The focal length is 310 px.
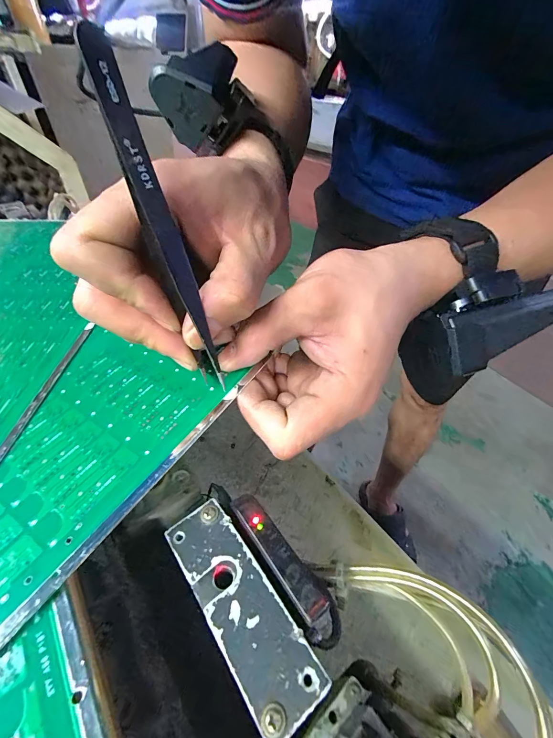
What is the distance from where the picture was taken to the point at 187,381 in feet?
0.550

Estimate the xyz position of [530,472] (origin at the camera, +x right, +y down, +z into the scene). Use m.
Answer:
(0.897, 0.365, 1.100)

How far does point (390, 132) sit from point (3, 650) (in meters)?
0.470

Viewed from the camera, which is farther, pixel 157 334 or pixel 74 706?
pixel 157 334

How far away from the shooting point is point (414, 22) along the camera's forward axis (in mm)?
253

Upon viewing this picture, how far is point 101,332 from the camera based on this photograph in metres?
0.197

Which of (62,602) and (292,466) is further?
(292,466)

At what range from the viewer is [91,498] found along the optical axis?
125mm

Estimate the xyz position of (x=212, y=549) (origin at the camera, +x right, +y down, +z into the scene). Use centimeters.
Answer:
(-2.7, 7.7, 13.3)

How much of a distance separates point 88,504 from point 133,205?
4.59 inches

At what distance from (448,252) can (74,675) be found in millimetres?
239

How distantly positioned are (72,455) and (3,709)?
7.8cm

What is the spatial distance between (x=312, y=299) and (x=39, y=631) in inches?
6.19

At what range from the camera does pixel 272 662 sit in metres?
0.108

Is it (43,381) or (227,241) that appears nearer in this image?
(227,241)

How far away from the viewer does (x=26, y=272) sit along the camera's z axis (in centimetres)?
24.6

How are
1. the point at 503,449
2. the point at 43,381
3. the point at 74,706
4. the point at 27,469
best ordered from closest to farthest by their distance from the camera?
1. the point at 74,706
2. the point at 27,469
3. the point at 43,381
4. the point at 503,449

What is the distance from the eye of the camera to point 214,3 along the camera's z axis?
246 millimetres

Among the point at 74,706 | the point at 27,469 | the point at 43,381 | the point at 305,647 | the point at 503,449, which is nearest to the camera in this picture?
the point at 74,706

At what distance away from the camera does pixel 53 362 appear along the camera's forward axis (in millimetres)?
177

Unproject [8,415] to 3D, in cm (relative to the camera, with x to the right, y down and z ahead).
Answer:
(-13.0, 2.2, 15.1)

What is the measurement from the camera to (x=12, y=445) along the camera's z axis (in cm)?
14.0

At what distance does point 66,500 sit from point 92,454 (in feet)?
0.066
